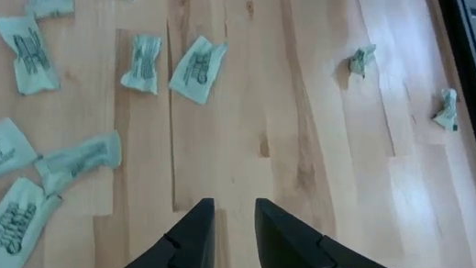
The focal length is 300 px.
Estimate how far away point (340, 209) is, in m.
0.27
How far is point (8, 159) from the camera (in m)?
0.20
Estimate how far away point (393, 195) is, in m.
0.29
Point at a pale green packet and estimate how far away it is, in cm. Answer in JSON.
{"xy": [139, 79], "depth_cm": 23.6}
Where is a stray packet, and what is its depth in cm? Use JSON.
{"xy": [197, 69], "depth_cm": 25.6}
